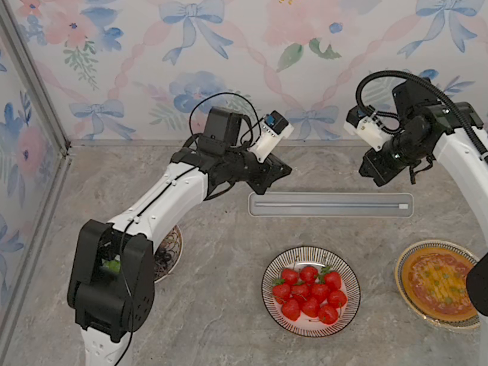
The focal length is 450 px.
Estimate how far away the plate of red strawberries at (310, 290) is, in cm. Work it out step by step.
Opposite edges: (277, 257), (343, 323)
Actual span: about 19.2 cm
Span in the image = sqrt((343 - 277)^2 + (323 - 257)^2) = 93 px
Depth = focal length * actual span / span in the image = 450 * 19.2 / 93 = 92.9 cm
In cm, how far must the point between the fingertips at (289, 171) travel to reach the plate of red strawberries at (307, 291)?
25.1
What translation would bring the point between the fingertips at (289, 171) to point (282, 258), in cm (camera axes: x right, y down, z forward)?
-0.9, 18.7, 5.7
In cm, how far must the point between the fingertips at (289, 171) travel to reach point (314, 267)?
21.8
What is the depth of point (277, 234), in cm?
105.6
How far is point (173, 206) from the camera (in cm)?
61.9
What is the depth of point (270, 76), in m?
1.11
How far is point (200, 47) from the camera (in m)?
1.05
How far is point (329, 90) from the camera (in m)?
1.14
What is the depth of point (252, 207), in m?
0.96
